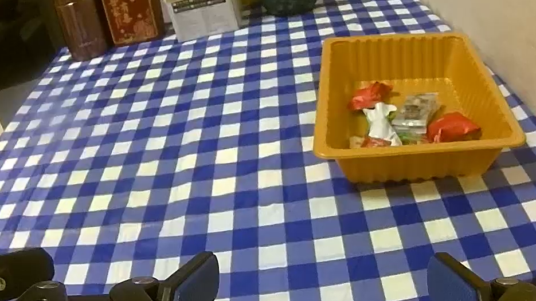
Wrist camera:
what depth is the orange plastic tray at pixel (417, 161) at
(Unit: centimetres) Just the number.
42.9
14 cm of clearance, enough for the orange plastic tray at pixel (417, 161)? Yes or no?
No.
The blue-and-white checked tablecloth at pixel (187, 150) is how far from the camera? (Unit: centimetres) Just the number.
55.2
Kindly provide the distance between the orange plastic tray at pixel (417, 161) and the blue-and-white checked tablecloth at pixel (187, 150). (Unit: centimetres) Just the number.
30.0
